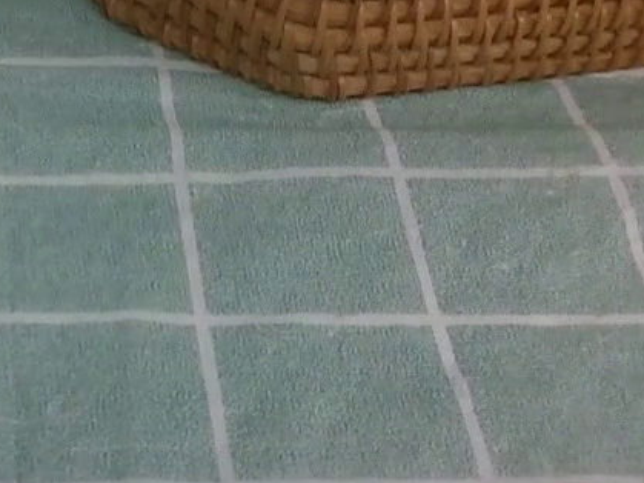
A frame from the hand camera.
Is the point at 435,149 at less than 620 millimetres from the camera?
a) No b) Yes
b)
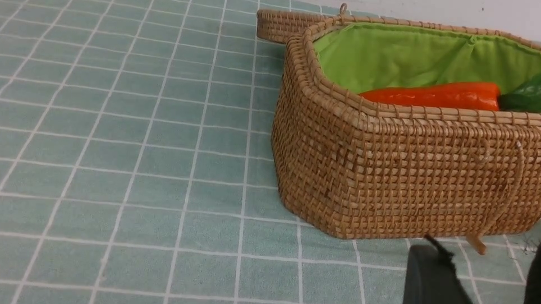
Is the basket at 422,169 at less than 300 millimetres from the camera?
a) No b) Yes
a)
